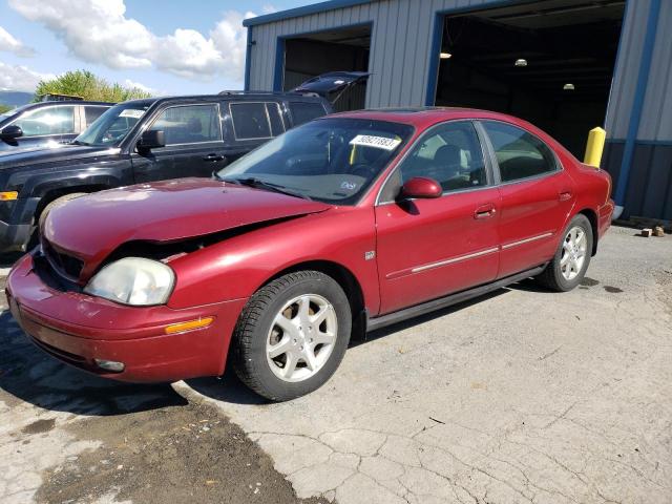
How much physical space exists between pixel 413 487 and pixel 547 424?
91 cm

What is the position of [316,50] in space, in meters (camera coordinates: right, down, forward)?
(-0.66, -6.84, 18.92)

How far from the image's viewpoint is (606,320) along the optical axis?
4355mm

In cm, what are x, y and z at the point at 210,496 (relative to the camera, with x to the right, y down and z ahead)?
(-50, 98, 223)

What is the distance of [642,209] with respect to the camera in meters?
9.70

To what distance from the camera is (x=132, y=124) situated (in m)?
6.00

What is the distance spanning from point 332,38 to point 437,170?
51.8 ft

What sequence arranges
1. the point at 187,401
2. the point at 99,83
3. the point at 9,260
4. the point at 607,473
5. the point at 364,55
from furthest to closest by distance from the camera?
1. the point at 99,83
2. the point at 364,55
3. the point at 9,260
4. the point at 187,401
5. the point at 607,473

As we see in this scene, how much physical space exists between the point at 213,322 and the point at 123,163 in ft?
12.0

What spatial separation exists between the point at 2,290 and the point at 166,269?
2985 mm

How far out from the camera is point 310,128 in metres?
4.14

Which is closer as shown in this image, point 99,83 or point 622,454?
point 622,454

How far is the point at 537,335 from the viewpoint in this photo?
4000 millimetres

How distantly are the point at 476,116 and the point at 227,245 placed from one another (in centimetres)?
230

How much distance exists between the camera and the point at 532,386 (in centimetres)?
323

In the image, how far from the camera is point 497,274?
13.4 feet

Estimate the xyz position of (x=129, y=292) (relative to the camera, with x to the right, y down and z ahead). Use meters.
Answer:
(-0.93, 0.18, 2.51)

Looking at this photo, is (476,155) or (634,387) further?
(476,155)

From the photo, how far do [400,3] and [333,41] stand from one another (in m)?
6.37

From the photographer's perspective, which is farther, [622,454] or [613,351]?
[613,351]

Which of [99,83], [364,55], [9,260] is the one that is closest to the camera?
[9,260]

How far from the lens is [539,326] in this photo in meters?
4.18

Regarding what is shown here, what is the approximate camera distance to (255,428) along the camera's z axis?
2.71 metres
